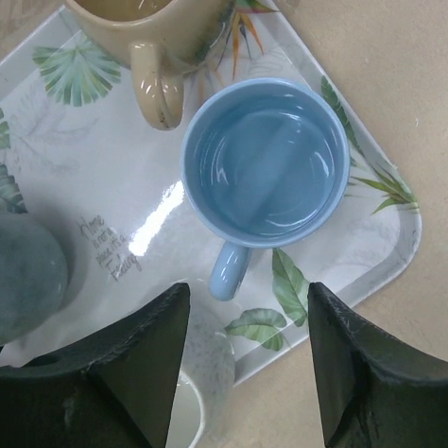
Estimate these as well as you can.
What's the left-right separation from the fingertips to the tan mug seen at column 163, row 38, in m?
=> Left by 0.049 metres
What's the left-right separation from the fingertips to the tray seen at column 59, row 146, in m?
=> Left by 0.159 metres
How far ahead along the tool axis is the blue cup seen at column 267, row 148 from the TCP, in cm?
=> About 14.4 centimetres
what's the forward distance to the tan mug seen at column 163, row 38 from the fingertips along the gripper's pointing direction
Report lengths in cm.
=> About 13.3 centimetres
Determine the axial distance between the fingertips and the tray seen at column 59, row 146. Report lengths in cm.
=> About 16.7 centimetres
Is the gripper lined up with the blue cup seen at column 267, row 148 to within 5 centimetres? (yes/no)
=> Yes
